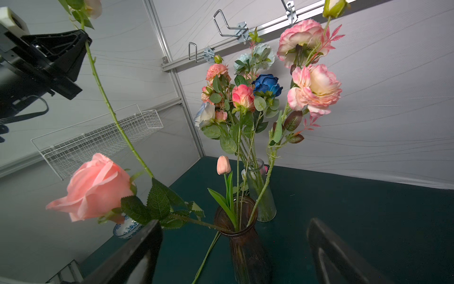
[INFO] distance, fingertips to the vase at pixel (x=251, y=261): 348 mm.
